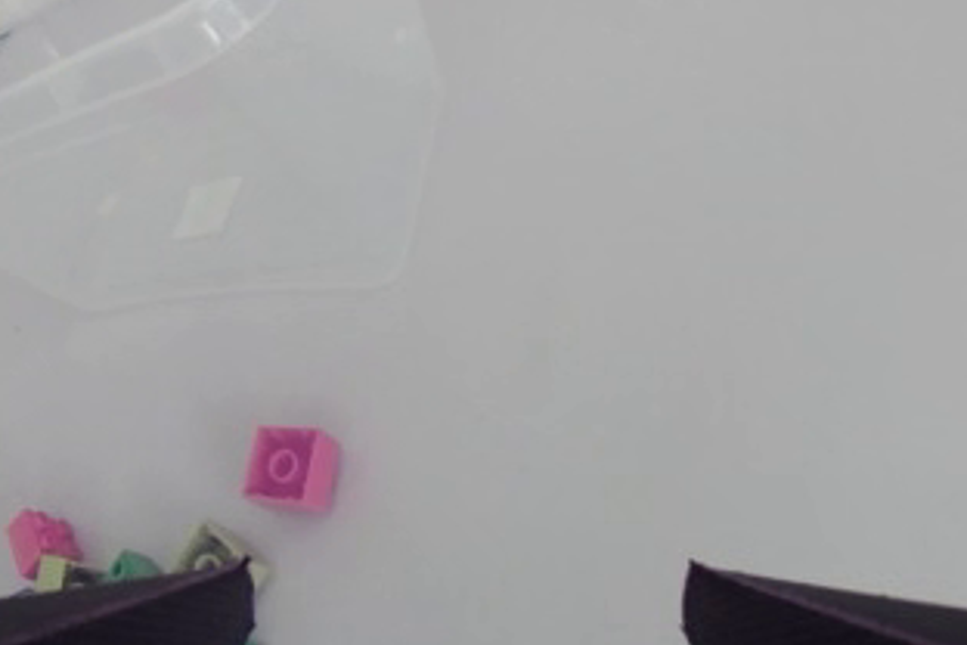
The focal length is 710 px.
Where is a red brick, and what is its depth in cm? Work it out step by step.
Position in the image: (292, 463)
Edge pixels: (285, 508), (299, 426)
Size in the image = sqrt((299 - 285)^2 + (508 - 426)^2) = 83 px
Real size: about 3.5 cm
Distance from the camera = focal length * real size / size in the image = 710 * 3.5 / 83 = 29.9 cm
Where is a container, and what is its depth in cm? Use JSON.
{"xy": [184, 131], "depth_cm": 21.0}
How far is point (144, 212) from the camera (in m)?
0.268
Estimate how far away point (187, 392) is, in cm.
33.6
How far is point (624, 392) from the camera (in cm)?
26.9
